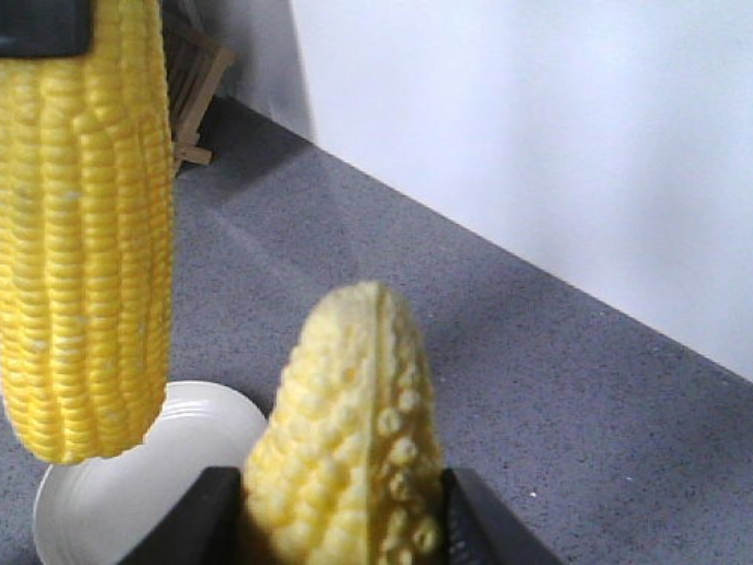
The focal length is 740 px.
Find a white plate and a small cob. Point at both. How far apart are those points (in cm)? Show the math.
White plate: pixel (99, 504), depth ≈ 60.5 cm
Small cob: pixel (340, 534), depth ≈ 9.8 cm
Gap across the image ≈ 22.6 cm
Depth gap = 60.5 - 9.8 = 50.7 cm
Straight-line distance = √(gap across the image² + depth gap²) = √(22.6² + 50.7²) = 55.5 cm
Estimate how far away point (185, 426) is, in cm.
64.1
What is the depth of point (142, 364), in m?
0.221
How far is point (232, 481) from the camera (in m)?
0.110
